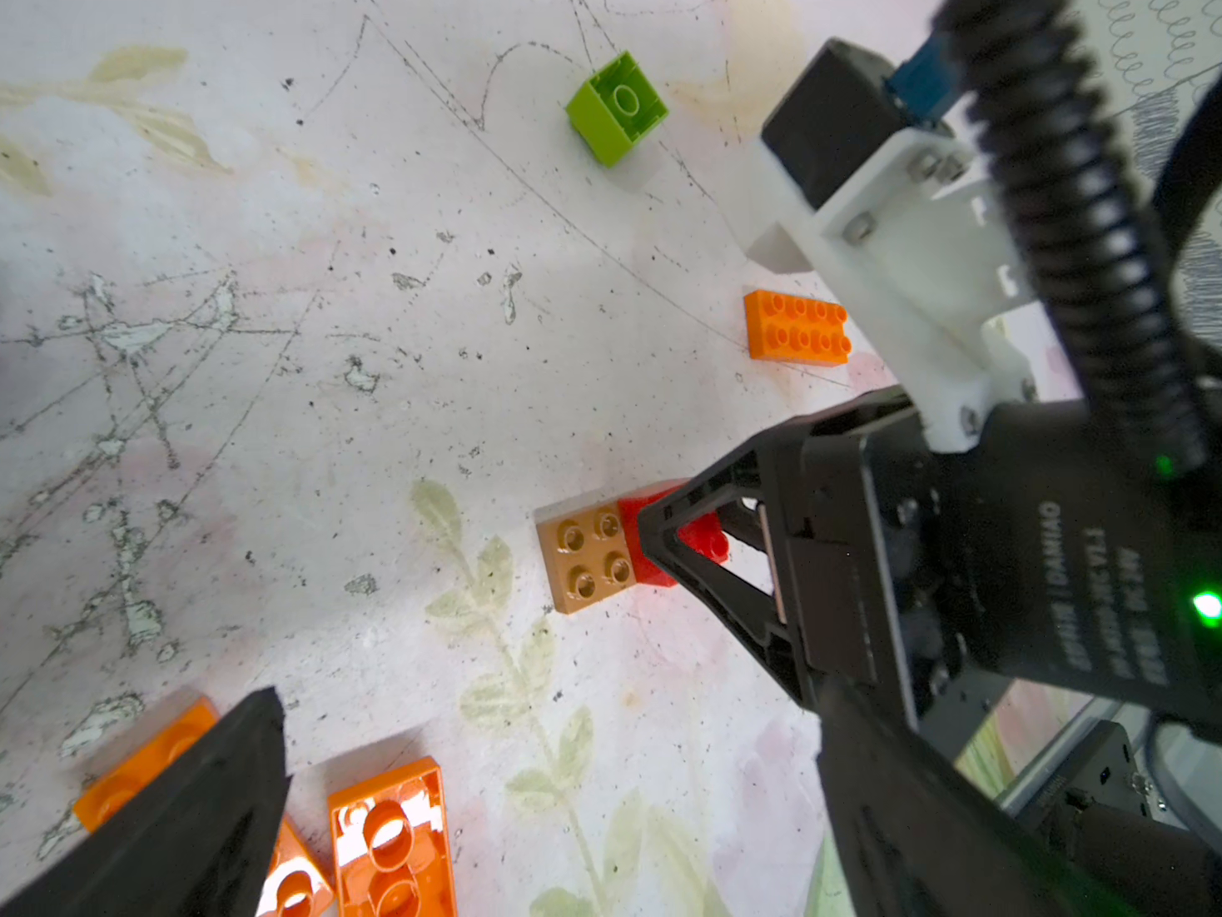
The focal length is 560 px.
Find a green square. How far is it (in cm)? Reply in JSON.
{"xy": [613, 110], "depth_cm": 24.3}
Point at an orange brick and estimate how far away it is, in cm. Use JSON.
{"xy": [797, 328], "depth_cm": 28.7}
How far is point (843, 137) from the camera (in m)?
0.132
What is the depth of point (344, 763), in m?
0.170
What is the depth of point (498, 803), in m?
0.190
